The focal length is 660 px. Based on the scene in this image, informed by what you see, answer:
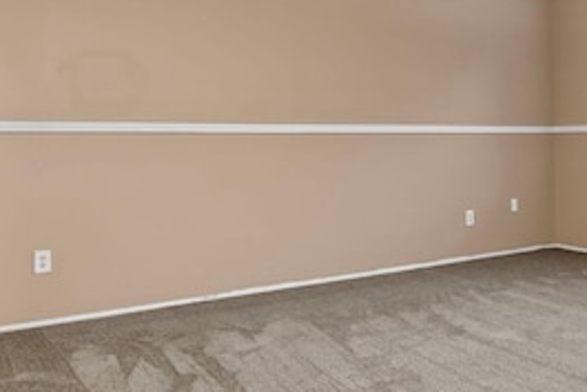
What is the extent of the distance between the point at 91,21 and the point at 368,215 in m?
2.28

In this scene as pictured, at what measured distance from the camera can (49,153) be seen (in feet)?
13.3

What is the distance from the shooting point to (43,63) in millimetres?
3997

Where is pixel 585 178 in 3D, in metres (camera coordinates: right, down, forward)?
(2.57, -0.15, 5.44)

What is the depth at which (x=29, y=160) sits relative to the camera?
13.1 feet

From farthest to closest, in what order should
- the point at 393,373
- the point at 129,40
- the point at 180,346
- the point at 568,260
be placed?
the point at 568,260
the point at 129,40
the point at 180,346
the point at 393,373

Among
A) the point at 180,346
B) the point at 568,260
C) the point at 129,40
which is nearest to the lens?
the point at 180,346

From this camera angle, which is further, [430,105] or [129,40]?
[430,105]

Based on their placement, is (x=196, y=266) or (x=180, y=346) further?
(x=196, y=266)

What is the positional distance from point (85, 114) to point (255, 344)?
170cm

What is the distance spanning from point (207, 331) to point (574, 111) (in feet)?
12.2

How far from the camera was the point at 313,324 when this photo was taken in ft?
12.4

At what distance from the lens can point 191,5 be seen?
4307 millimetres

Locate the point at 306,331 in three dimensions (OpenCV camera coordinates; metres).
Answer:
(0.10, 0.71, 3.67)

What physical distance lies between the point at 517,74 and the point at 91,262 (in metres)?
3.68

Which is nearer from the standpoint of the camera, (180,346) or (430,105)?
(180,346)

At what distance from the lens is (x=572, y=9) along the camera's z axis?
5.44m

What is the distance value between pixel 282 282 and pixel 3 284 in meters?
1.64

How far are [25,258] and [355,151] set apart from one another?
86.2 inches

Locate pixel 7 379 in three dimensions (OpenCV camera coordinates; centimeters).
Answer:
(-118, 77, 321)

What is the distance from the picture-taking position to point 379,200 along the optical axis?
502 centimetres

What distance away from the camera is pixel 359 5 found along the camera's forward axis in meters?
4.83

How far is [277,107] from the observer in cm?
462
